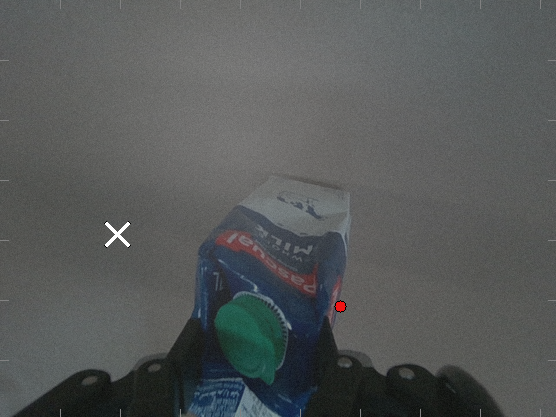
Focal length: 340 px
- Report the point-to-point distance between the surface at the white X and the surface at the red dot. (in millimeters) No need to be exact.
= 268
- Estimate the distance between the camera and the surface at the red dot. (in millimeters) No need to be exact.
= 375
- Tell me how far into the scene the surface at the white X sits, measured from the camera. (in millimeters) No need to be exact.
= 387
